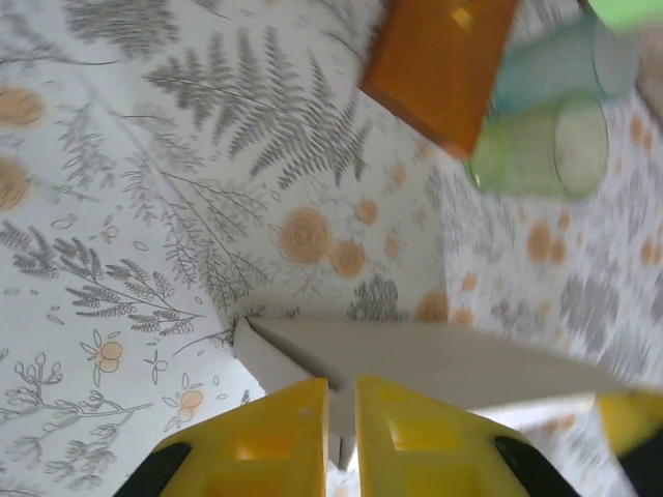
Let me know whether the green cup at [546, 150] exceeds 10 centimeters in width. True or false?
false
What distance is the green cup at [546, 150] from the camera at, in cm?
29.1 centimeters.
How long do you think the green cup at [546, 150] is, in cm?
About 10.3 centimeters.
